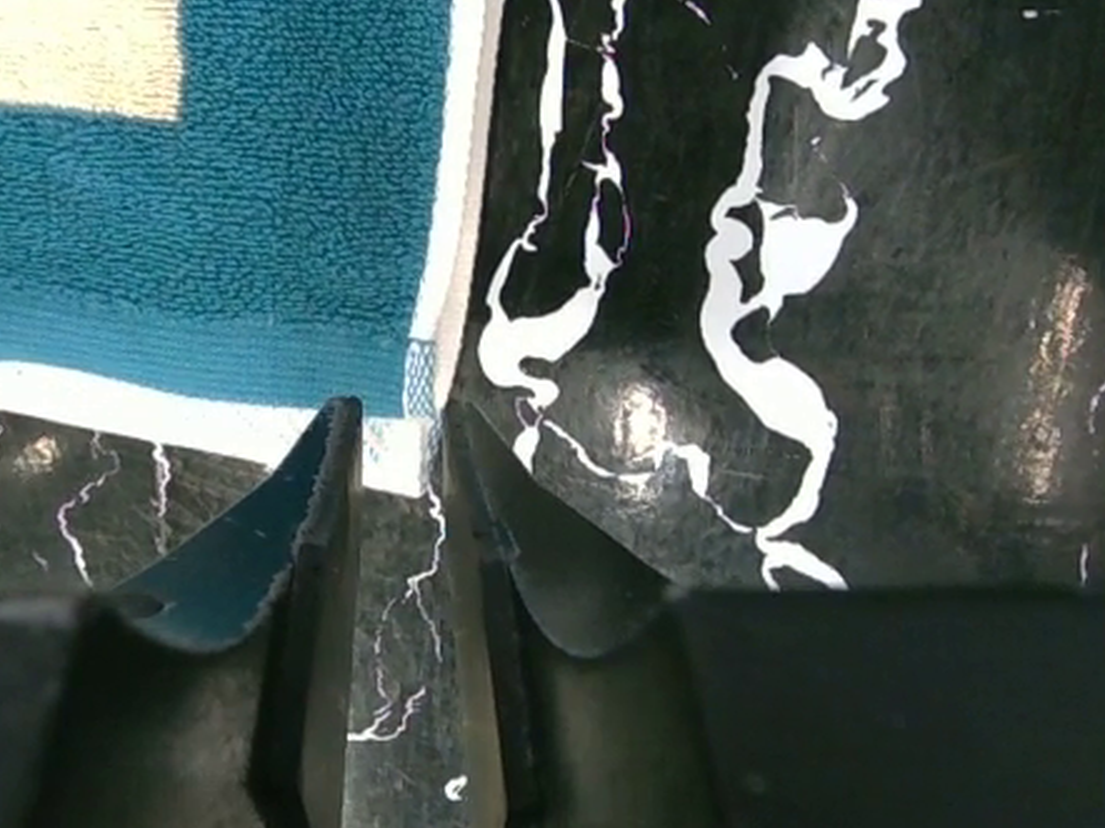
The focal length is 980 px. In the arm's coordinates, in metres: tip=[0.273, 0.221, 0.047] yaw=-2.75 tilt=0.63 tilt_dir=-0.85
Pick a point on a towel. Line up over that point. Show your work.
Towel: at (48, 23)
Where the gripper would land: (440, 361)
Offset right in the picture ≈ -0.067 m
Offset up in the picture ≈ 0.060 m
Picture right, in the arm's axes = (cos(yaw), sin(yaw)) = (cos(-2.75), sin(-2.75)) = (-0.924, -0.382)
Picture up, in the arm's axes = (-sin(yaw), cos(yaw)) = (0.382, -0.924)
Move = offset right × picture right + offset up × picture up = -0.067 × (-0.924, -0.382) + 0.060 × (0.382, -0.924) = (0.085, -0.030) m
Goal = tip + move = (0.273, 0.221) + (0.085, -0.030) = (0.358, 0.191) m
Length of the move = √(0.085² + (-0.030)²) = 0.090 m
Lined up before moving (within 0.02 m)? 0.090 ≥ 0.02, so no
